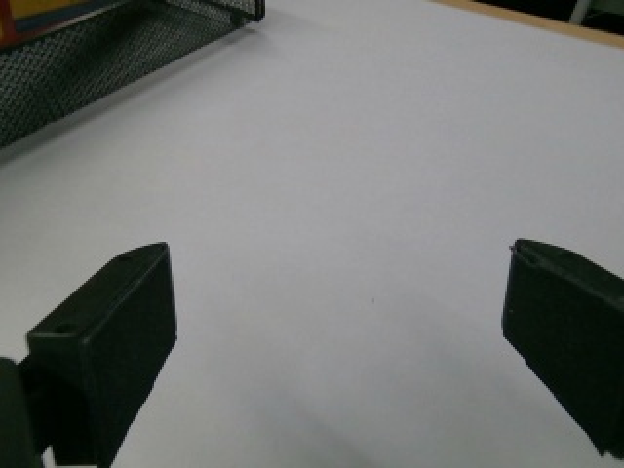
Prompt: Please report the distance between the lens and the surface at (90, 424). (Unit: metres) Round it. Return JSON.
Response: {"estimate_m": 0.06}

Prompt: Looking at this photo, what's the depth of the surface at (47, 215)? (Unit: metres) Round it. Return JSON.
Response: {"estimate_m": 0.22}

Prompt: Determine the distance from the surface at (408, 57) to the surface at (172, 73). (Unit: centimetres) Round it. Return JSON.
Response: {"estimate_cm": 18}

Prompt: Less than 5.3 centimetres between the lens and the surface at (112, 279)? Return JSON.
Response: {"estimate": false}

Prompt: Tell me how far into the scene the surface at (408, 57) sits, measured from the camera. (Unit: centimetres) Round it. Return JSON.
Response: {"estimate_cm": 33}

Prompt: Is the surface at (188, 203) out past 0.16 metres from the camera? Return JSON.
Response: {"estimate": true}

